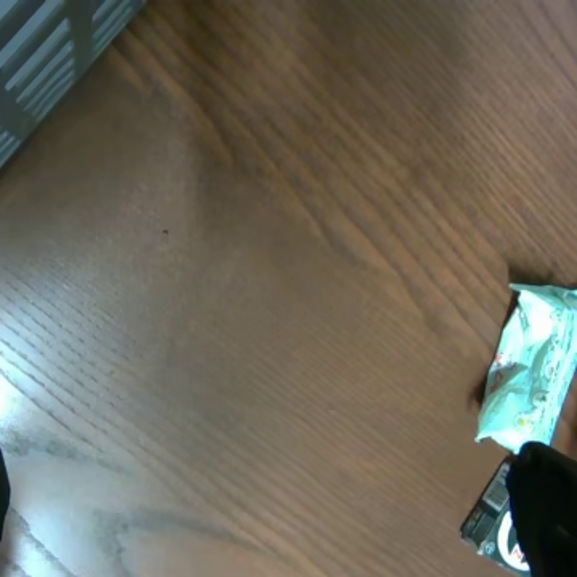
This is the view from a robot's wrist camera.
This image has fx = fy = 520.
**What's the biggest dimension of the mint-green snack packet seen at <544, 335>? Answer in centimetres. Return JSON.**
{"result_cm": 11.0}

**I need the width of the mint-green snack packet seen at <544, 335>. Answer in centimetres. Return JSON.**
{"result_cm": 4.9}

